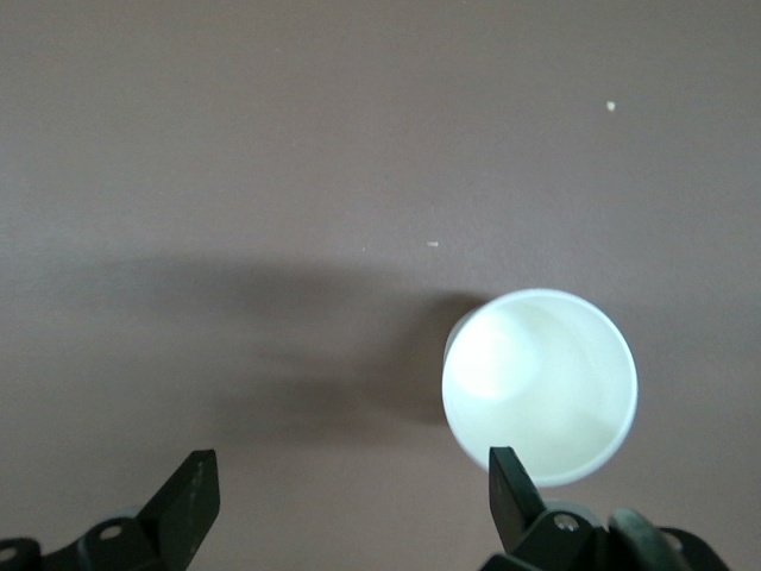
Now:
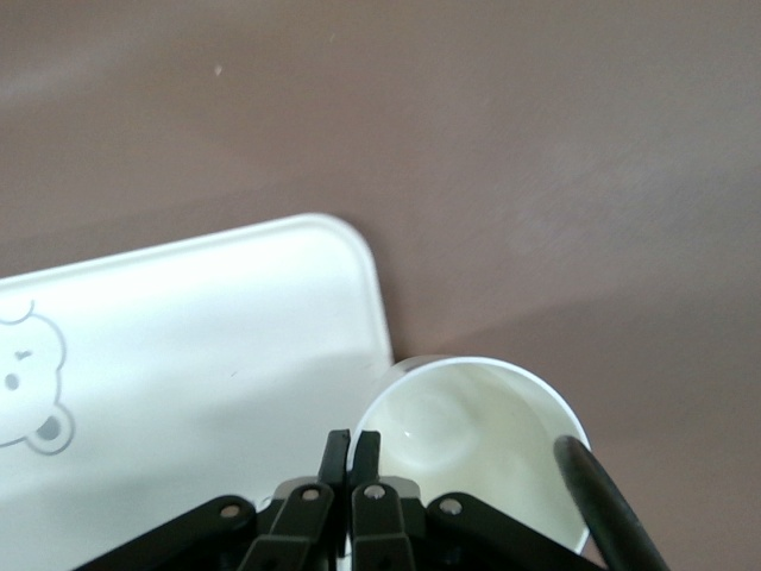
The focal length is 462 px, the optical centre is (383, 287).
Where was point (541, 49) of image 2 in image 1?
[83, 146]
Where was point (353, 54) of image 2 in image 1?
out of view
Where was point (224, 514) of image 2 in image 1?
on the gripper
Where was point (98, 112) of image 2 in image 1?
out of view
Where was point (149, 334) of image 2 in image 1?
out of view
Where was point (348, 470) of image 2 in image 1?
on the gripper
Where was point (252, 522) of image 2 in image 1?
on the gripper
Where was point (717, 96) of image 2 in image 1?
[212, 234]
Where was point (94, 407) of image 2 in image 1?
out of view
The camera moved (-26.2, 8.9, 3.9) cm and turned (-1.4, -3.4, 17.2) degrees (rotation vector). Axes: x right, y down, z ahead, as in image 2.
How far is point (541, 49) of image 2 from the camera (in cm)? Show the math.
Match in image 1: (83, 146)
Lens distortion: small
Without the rotation = (83, 146) rotated by (1.4, 3.4, -17.2) degrees = (90, 228)
Disparity in x = 90 - 541 = -451 px
Pixels from centre = 90 - 383 = -293 px
Depth = (focal length * move right - pixels from centre * move ahead) / disparity = (462 * (-26.2) - (-293) * 3.9) / (-451) = (-12104.4 - (-1142.7)) / (-451) = -10961.7 / (-451) = 24.3 cm
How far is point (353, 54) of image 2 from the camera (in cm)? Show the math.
Match in image 1: out of view, so can't triangulate
Depth: about 24.7 cm
